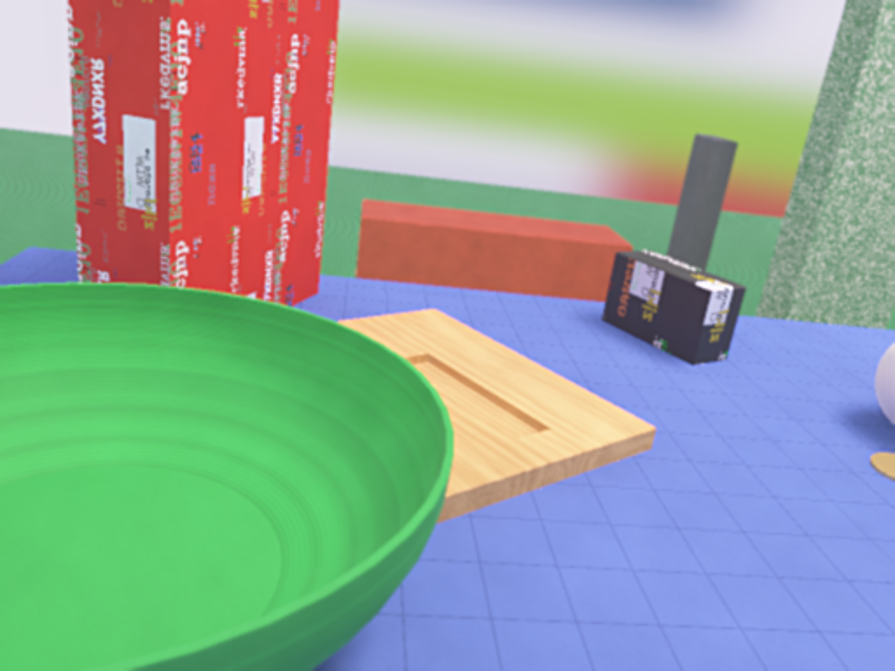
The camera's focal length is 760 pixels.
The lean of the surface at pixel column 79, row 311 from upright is 10°.
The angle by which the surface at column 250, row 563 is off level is 0°.
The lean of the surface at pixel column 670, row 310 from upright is 0°.
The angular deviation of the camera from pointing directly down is 70°.
